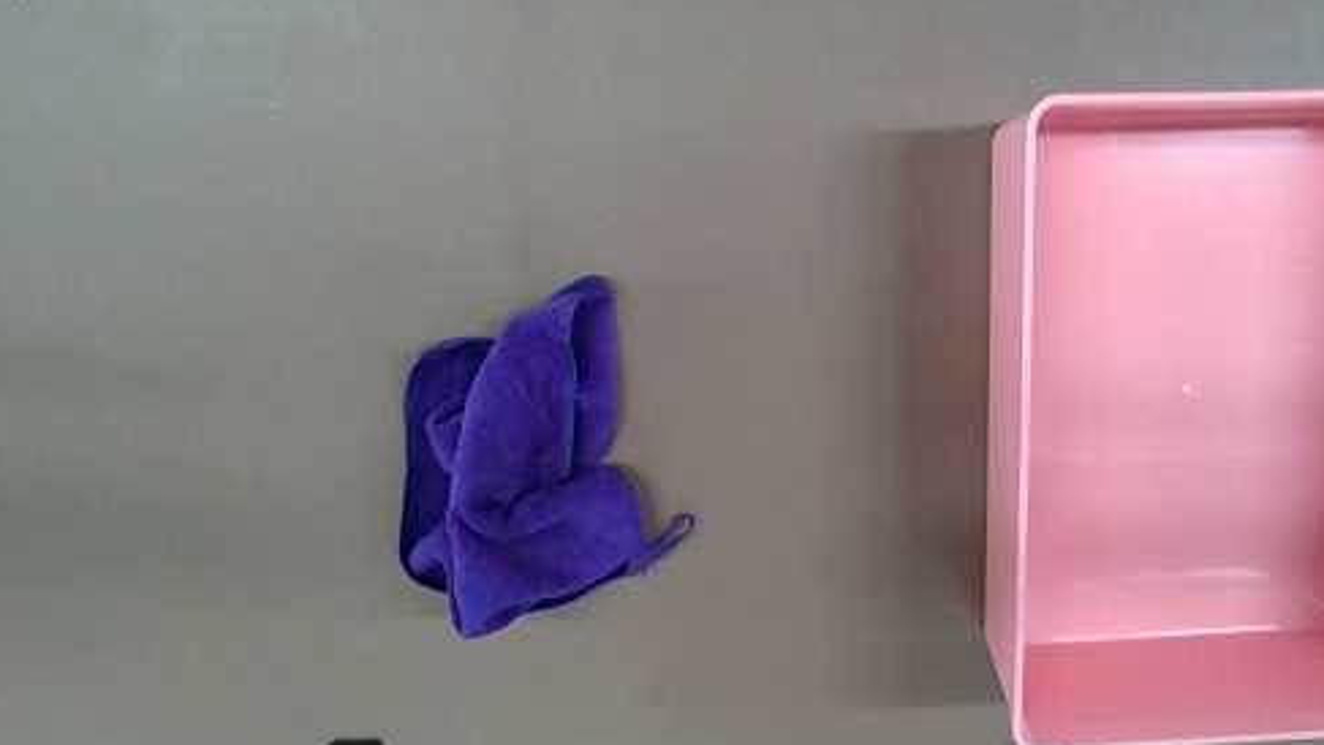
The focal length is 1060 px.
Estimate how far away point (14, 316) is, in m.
0.557
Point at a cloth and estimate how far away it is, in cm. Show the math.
Location: (517, 523)
Edge pixels: (472, 339), (575, 600)
Size in pixels = √((575 - 472)² + (600 - 339)²) = 281 px
True size ≈ 15.1 cm
Distance = focal length · true size / size in pixels = 1060 · 15.1 / 281 = 57.0 cm
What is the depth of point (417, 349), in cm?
57.1
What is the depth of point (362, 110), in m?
0.543
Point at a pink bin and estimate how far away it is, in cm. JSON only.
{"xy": [1262, 297], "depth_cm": 58.2}
